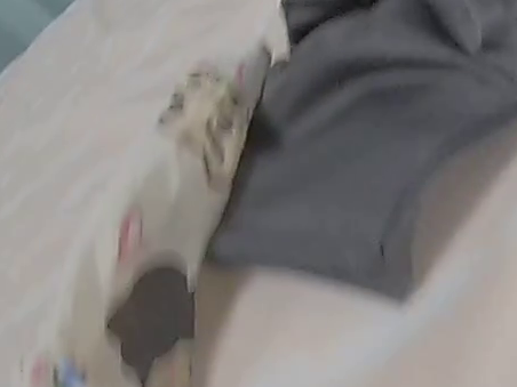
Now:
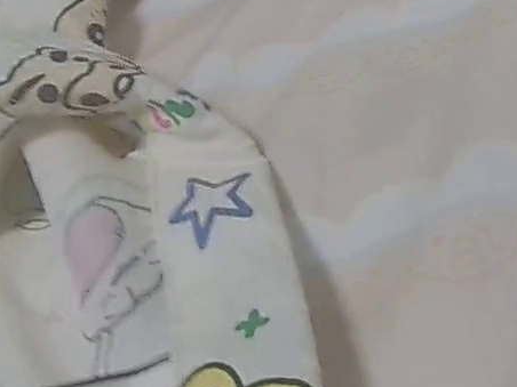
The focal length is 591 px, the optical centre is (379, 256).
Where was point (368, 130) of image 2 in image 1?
out of view
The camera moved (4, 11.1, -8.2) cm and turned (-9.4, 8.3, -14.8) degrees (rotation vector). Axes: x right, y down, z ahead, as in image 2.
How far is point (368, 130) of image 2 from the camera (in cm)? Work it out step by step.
In image 1: out of view, so can't triangulate
Depth: about 16.8 cm
